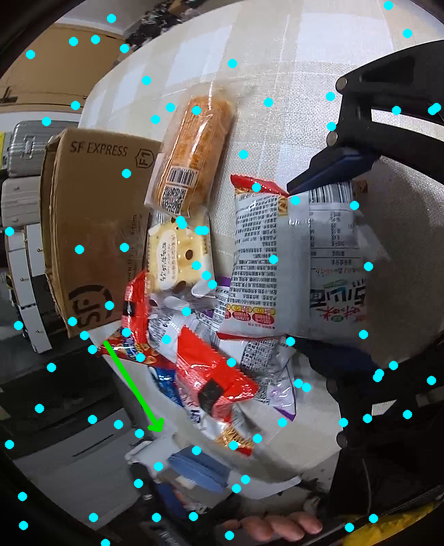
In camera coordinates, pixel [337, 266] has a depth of 3.4 in.
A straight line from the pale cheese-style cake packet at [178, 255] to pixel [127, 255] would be 3.4 in long.
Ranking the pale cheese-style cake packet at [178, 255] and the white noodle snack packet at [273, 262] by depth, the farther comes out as the pale cheese-style cake packet.
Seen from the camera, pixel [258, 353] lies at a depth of 5.2 in.
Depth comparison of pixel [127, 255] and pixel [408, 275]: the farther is pixel [127, 255].
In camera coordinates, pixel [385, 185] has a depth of 4.0 in.
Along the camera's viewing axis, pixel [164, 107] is 7.1 in out.
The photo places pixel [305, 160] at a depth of 5.0 in.
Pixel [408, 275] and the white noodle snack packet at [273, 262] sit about 3.8 in from each other.
